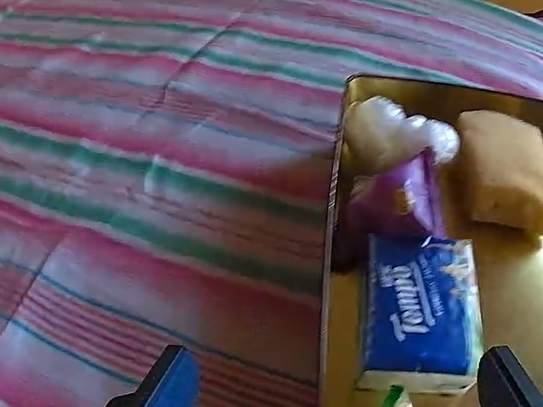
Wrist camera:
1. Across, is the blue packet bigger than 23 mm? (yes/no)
Yes
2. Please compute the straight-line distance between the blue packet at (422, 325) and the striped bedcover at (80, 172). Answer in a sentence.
They're about 232 mm apart.
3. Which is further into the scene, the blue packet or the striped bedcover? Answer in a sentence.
The farther one is the striped bedcover.
